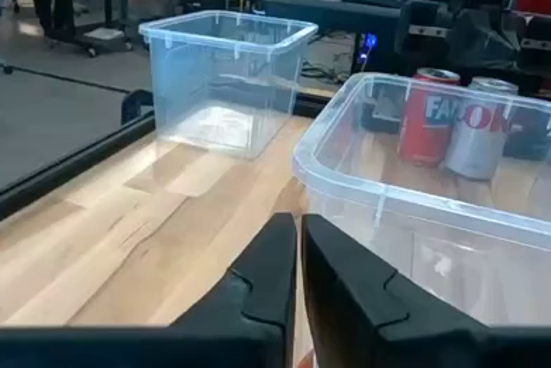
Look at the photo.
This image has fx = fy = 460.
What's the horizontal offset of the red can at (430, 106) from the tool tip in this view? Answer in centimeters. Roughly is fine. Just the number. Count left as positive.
-14
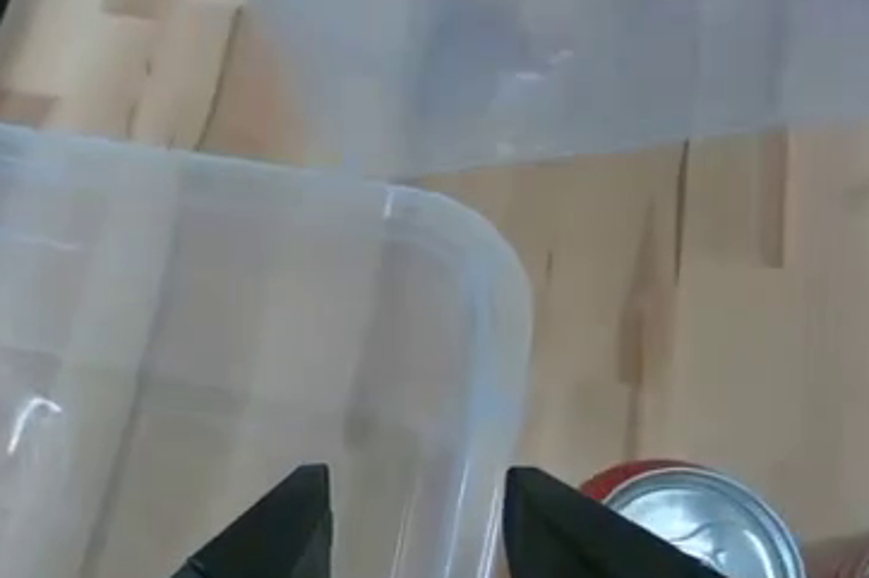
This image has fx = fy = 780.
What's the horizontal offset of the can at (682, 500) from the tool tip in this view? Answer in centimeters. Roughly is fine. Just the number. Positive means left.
-7
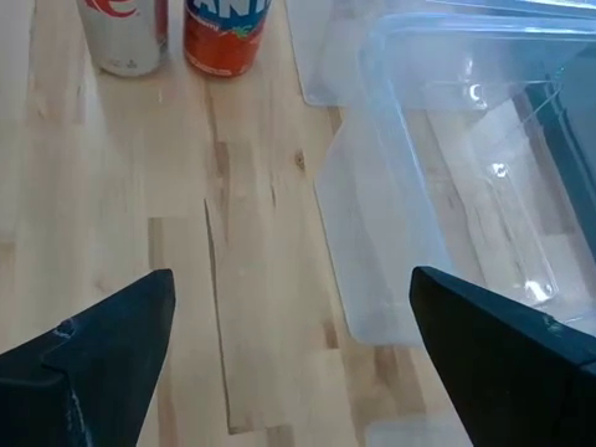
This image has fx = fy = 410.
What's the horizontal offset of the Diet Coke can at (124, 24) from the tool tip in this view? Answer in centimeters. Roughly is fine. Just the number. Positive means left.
11
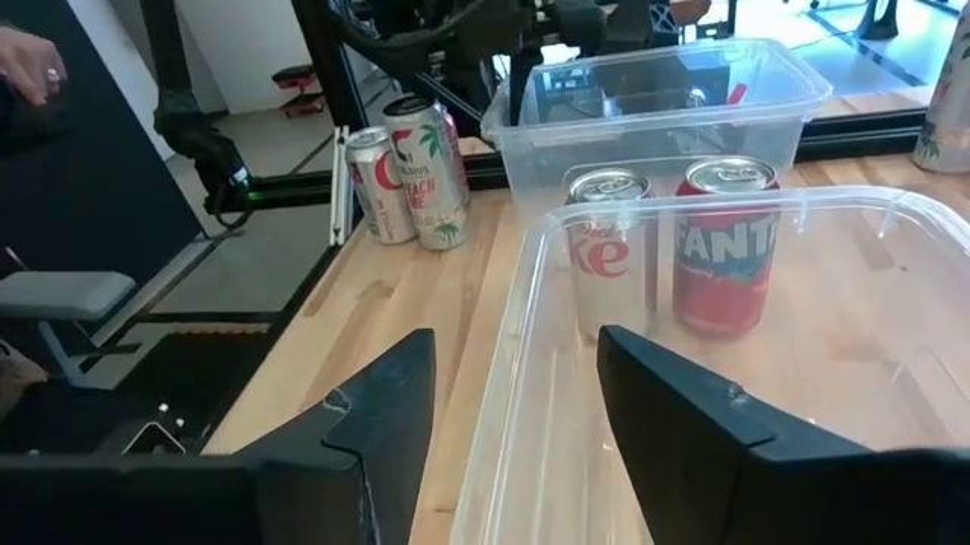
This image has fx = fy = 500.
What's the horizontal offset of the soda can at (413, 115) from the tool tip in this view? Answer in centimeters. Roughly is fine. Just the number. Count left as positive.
7
